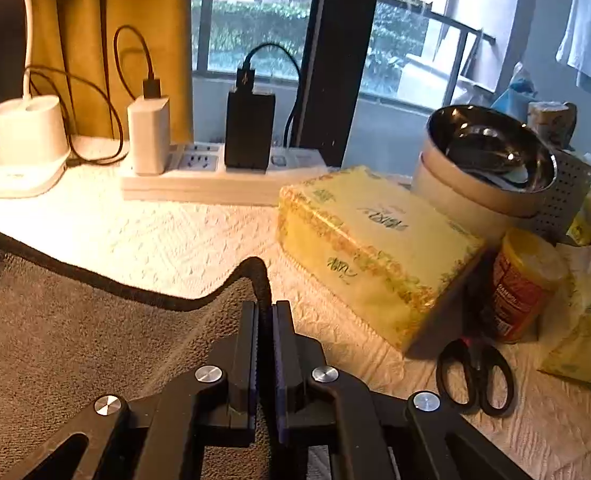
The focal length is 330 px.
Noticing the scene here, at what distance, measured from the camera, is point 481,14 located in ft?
4.98

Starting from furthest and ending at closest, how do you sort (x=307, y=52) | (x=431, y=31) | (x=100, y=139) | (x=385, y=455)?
(x=431, y=31) > (x=307, y=52) > (x=100, y=139) > (x=385, y=455)

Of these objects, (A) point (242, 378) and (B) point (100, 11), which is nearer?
(A) point (242, 378)

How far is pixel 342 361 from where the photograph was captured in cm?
17.2

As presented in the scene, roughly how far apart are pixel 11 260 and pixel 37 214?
6.9 centimetres

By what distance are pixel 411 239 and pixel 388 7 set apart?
2068mm

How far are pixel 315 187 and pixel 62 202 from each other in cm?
21.8

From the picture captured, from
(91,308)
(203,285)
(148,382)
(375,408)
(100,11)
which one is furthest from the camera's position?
(100,11)

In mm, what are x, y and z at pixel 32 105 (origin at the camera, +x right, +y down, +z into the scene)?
(-268, -137, 234)

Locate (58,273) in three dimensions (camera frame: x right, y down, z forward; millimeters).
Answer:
(-151, 24, 169)

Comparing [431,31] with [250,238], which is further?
[431,31]

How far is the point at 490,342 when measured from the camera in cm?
19.2

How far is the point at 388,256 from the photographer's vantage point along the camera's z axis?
0.17 m

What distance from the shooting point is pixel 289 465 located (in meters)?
0.12

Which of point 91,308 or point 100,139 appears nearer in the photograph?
point 91,308

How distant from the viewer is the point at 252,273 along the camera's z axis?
0.15m

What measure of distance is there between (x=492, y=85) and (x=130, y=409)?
2.21m

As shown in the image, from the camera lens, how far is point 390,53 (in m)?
1.94

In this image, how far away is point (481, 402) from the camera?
0.15 m

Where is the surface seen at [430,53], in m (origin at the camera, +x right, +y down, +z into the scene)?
(0.955, -1.240, 1.829)

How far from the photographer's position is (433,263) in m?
0.17

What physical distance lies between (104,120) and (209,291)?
253mm

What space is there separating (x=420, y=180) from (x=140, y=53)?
27.8 cm
